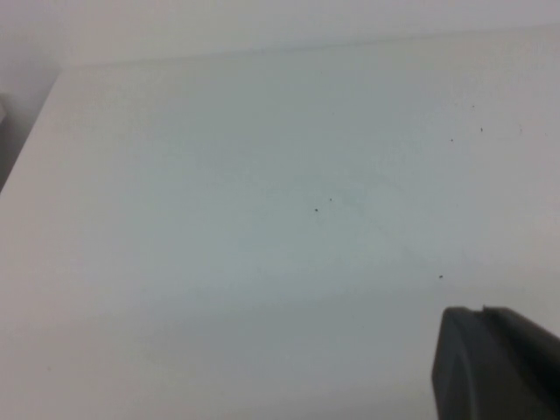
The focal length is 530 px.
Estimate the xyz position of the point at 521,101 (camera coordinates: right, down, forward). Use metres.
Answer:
(0.207, -0.098, 0.465)

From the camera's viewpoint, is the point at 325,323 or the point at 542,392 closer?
the point at 542,392

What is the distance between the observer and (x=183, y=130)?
47.7cm

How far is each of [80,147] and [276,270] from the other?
24.0cm

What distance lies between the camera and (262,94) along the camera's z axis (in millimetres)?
518

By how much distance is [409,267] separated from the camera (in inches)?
12.83

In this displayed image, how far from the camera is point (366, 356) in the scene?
0.918ft

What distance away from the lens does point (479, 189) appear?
0.38 meters

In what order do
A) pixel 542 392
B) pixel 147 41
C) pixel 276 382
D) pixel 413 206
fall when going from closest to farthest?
pixel 542 392
pixel 276 382
pixel 413 206
pixel 147 41

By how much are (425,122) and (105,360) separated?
1.031 feet

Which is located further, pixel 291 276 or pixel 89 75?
pixel 89 75

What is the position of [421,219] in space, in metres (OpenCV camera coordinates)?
(0.094, 0.003, 0.359)

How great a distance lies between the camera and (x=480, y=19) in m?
0.58

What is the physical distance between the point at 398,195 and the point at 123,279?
0.643 ft

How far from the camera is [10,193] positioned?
0.42 metres

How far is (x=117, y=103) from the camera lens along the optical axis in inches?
20.89

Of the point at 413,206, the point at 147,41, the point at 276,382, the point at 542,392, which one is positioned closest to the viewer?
the point at 542,392

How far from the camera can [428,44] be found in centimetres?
57.5

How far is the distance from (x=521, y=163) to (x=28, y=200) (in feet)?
1.23

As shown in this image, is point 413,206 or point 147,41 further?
point 147,41

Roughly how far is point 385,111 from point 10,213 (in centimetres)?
31.8

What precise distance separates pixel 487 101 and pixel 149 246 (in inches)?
12.46

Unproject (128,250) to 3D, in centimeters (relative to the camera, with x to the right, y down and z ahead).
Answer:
(-10.4, 2.4, 35.9)
